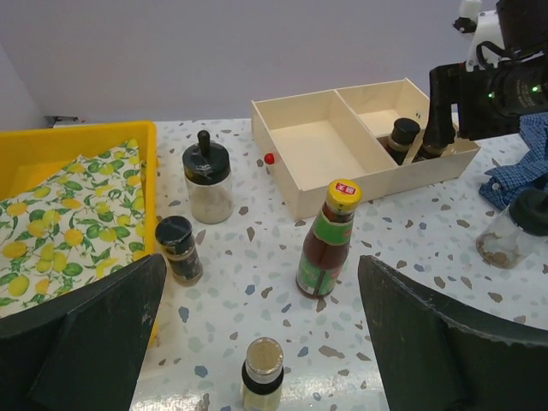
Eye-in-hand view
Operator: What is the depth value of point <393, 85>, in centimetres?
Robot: ~68.0 centimetres
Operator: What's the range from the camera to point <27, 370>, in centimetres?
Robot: ~6.6 centimetres
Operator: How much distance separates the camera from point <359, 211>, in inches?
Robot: ~21.5 inches
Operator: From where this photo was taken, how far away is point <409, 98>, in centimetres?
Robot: ~68.2 centimetres
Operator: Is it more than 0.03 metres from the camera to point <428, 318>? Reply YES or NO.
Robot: YES
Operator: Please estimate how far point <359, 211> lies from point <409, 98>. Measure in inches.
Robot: ~11.9 inches
